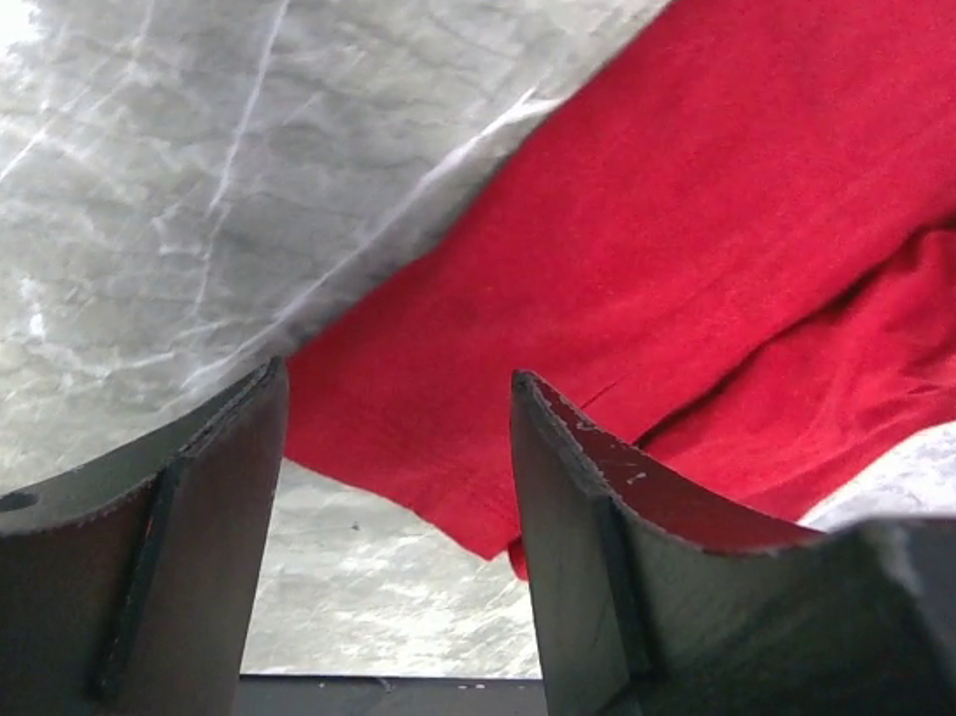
**remaining end effector advance to the red fabric @ (790, 125)?**
7.4 cm

**Would lining up on the red fabric @ (790, 125) mean heading right? Answer yes or no.**
Yes

